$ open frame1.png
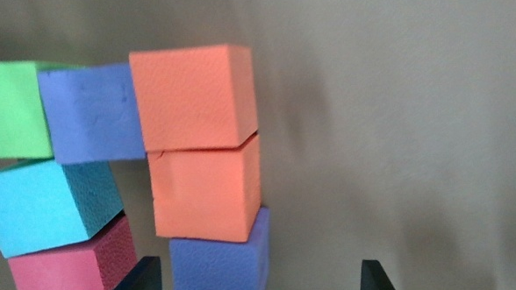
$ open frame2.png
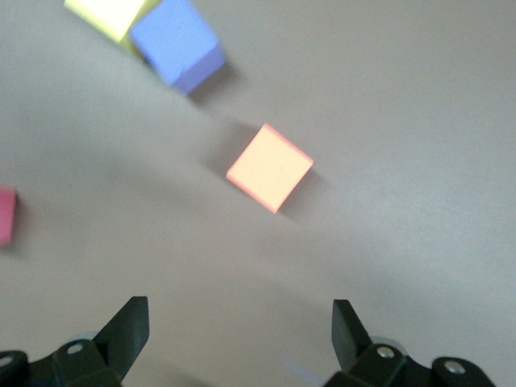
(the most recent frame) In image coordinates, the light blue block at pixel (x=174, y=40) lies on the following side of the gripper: left.
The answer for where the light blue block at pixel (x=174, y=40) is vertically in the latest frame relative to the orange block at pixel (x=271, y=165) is up.
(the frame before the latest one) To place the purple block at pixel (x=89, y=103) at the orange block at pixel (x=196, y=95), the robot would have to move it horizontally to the right in the image.
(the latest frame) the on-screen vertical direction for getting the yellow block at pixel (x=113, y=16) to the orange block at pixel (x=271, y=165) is down
